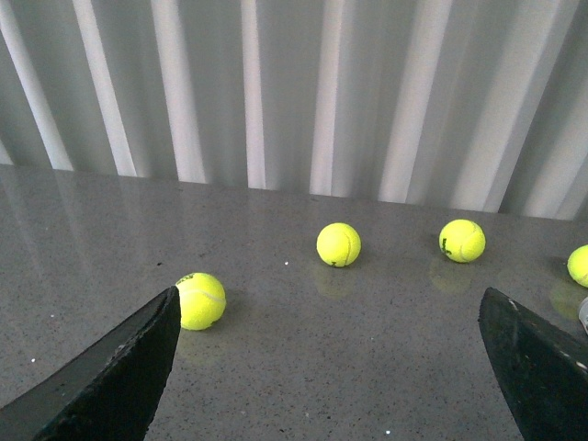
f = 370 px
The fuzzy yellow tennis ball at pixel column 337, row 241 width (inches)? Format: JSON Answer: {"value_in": 2.5}
